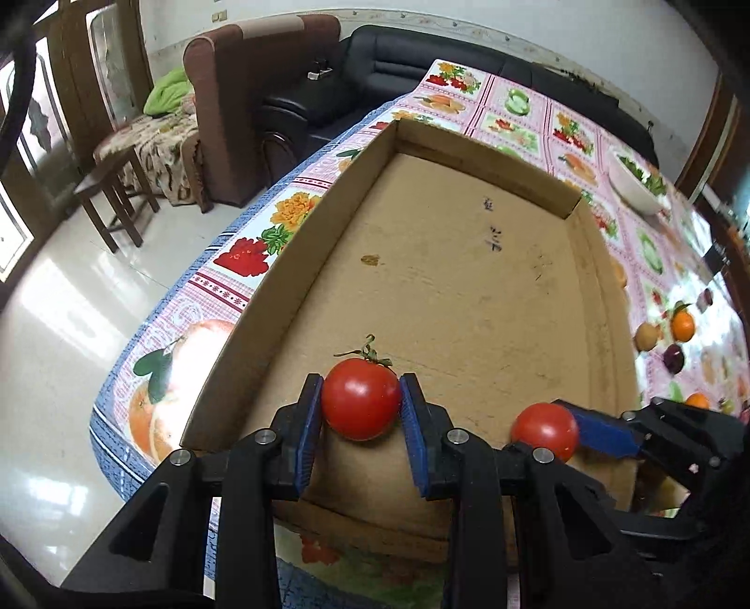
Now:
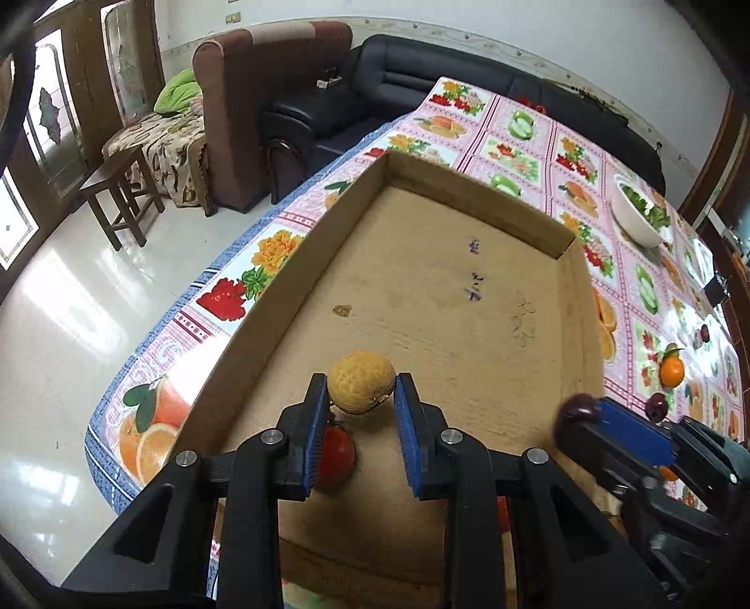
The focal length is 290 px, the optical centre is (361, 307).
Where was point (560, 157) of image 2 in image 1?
[557, 131]
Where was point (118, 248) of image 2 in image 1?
[115, 250]
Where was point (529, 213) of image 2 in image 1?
[538, 176]
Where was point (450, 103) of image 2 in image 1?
[447, 83]
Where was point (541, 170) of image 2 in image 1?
[539, 142]
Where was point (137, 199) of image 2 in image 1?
[131, 201]
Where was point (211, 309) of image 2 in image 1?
[231, 267]
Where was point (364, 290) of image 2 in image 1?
[389, 242]
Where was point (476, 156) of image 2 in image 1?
[477, 129]
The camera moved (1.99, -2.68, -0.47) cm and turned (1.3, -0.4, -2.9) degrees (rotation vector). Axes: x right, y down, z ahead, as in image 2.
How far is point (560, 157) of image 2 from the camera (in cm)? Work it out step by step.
Match in image 1: (557, 131)
Lens distortion: too large to triangulate
Estimated depth ≈ 36.6 cm
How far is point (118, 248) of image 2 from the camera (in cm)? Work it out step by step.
Match in image 1: (115, 250)
Lens distortion: too large to triangulate
Estimated depth ≈ 121.8 cm
